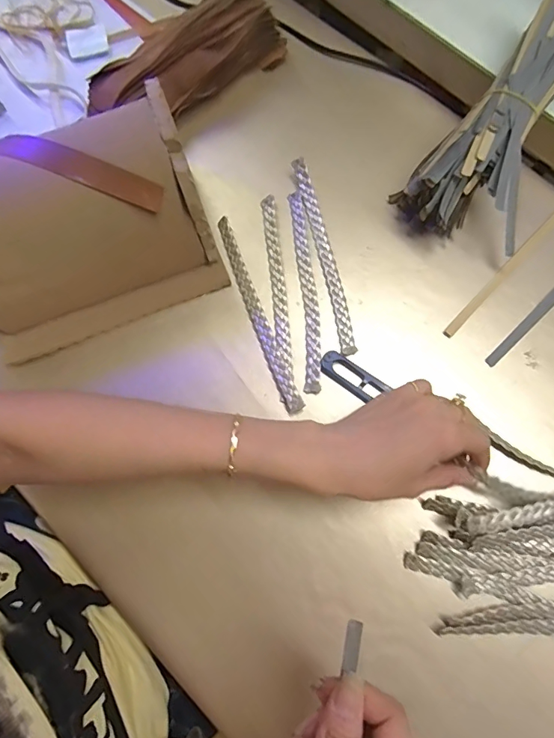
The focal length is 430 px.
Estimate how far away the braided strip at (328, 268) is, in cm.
39.0
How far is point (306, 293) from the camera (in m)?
0.39
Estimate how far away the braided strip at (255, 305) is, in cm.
37.9
